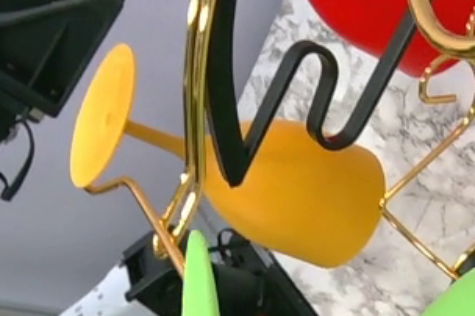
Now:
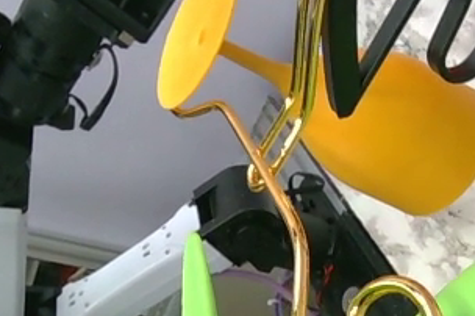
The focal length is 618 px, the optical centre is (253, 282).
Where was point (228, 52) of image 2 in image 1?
[135, 131]
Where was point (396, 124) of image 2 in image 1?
[294, 186]
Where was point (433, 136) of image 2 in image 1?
[330, 195]
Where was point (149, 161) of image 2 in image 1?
[82, 224]
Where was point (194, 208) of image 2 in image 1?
[124, 269]
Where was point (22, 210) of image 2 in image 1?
out of view
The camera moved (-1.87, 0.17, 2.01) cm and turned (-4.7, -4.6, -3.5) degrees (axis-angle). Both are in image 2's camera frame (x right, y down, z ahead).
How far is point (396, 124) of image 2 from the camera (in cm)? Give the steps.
In image 1: (294, 186)
Lens distortion: small
With the camera's turn undone = (294, 186) rotated by (4.7, 4.6, 3.5) degrees = (353, 136)
Shift in x = 353 - 396 = -43 px
Pixels from centre = 353 - 253 = 100 px
Depth = (focal length * move right - pixels from centre * move ahead) / shift = (618 * (-1.87) - 100 * 2.01) / (-43) = (-1155.66 - 201) / (-43) = -1356.66 / (-43) = 31.6 cm
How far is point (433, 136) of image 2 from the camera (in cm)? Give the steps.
In image 1: (330, 195)
Lens distortion: small
With the camera's turn undone = (330, 195) rotated by (4.7, 4.6, 3.5) degrees = (389, 148)
Shift in x = 389 - 433 = -44 px
Pixels from centre = 389 - 253 = 136 px
Depth = (focal length * move right - pixels from centre * move ahead) / shift = (618 * (-1.87) - 136 * 2.01) / (-44) = (-1155.66 - 273.36) / (-44) = -1429.02 / (-44) = 32.5 cm
